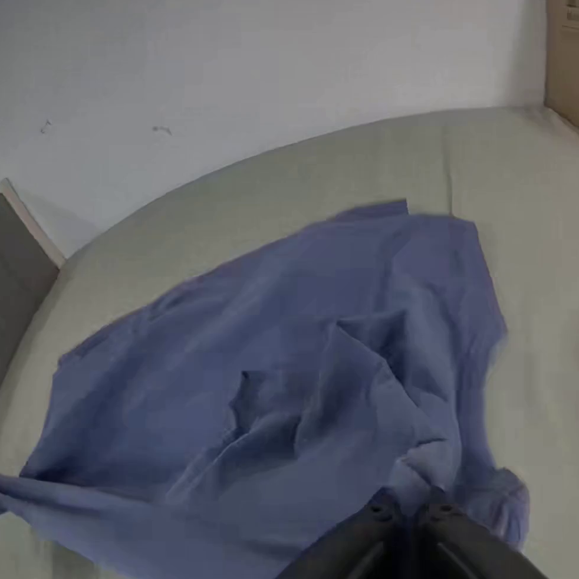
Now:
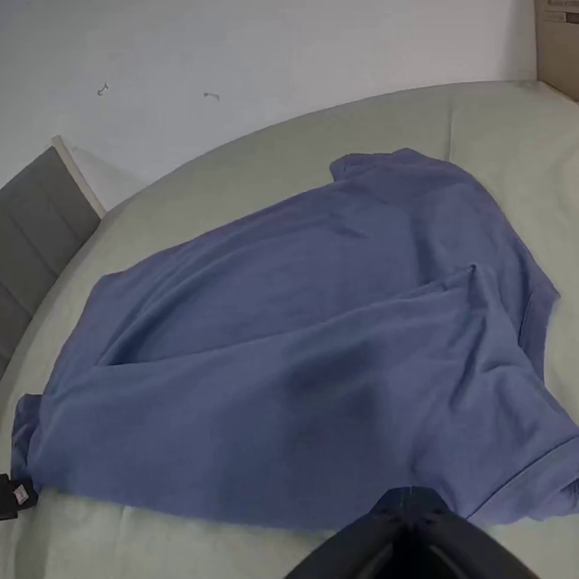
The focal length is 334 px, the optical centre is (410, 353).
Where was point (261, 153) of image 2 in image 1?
[215, 217]
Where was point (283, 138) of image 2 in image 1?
[243, 192]
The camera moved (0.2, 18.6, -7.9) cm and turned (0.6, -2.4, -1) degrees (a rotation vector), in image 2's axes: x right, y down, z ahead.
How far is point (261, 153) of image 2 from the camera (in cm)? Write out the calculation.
In image 1: (215, 217)
Lens distortion: too large to triangulate
Estimated depth ≈ 57.9 cm
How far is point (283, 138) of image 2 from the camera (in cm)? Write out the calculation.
In image 1: (243, 192)
Lens distortion: too large to triangulate
Estimated depth ≈ 61.7 cm
